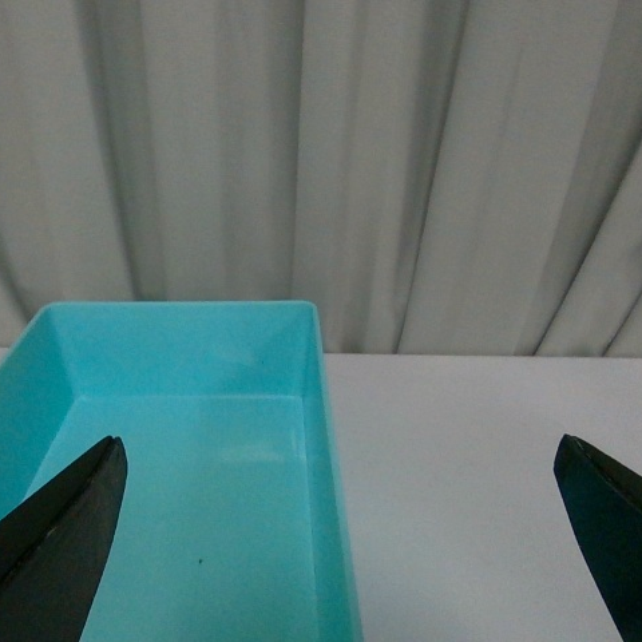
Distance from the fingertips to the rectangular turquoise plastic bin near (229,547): 0.312 meters.
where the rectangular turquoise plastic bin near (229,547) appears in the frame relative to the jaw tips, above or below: Below.
